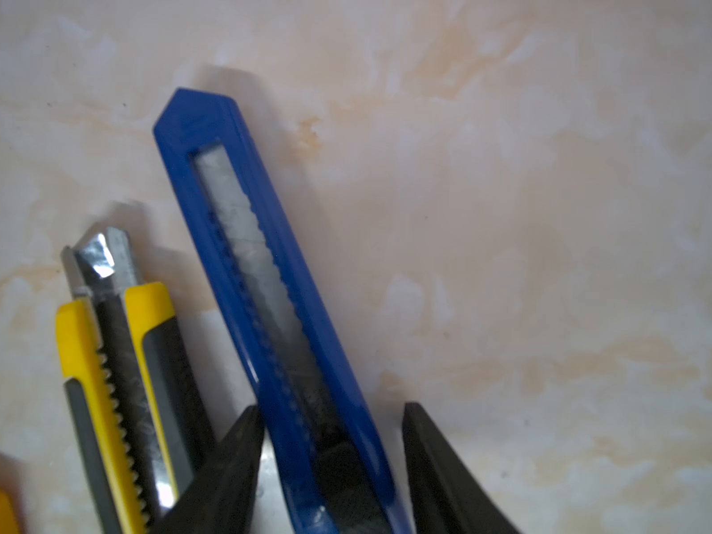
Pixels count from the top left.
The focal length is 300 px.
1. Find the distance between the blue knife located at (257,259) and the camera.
8.8cm
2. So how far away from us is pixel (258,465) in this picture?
9.1cm
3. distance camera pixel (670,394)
10.8cm
